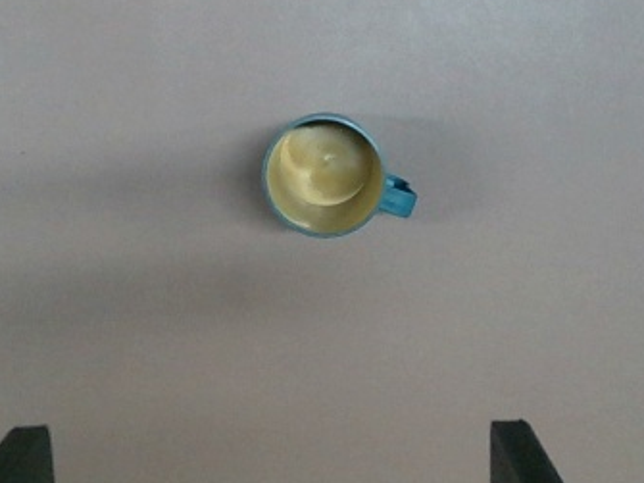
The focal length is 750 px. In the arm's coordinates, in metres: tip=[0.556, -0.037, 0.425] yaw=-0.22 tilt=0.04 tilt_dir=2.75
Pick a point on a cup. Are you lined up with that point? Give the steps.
Cup: at (329, 183)
Going straight down, the gripper lands at: (327, 178)
Error right in the image ~ 0.002 m
Error up in the image ~ -0.004 m
Image right, in the arm's axes = (cos(yaw), sin(yaw)) = (cos(-0.22), sin(-0.22)) = (0.976, -0.218)
Image up, in the arm's axes = (-sin(yaw), cos(yaw)) = (0.218, 0.976)
Move = error right * image right + error up * image up = 0.002 * (0.976, -0.218) + (-0.004) * (0.218, 0.976) = (0.001, -0.004) m
Target = tip + move = (0.556, -0.037) + (0.001, -0.004) = (0.557, -0.041) m
Length of the move = sqrt(0.001**2 + (-0.004)**2) = 0.004 m
Lined up (within 0.02 m)? 0.004 < 0.02, so yes
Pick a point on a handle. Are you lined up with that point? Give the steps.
Handle: at (398, 203)
Going straight down, the gripper lands at: (327, 178)
Error right in the image ~ 0.055 m
Error up in the image ~ -0.015 m
Image right, in the arm's axes = (cos(yaw), sin(yaw)) = (cos(-0.22), sin(-0.22)) = (0.976, -0.218)
Image up, in the arm's axes = (-sin(yaw), cos(yaw)) = (0.218, 0.976)
Move = error right * image right + error up * image up = 0.055 * (0.976, -0.218) + (-0.015) * (0.218, 0.976) = (0.050, -0.027) m
Target = tip + move = (0.556, -0.037) + (0.050, -0.027) = (0.606, -0.064) m
Length of the move = sqrt(0.050**2 + (-0.027)**2) = 0.057 m
Lined up (within 0.02 m)? 0.057 >= 0.02, so no
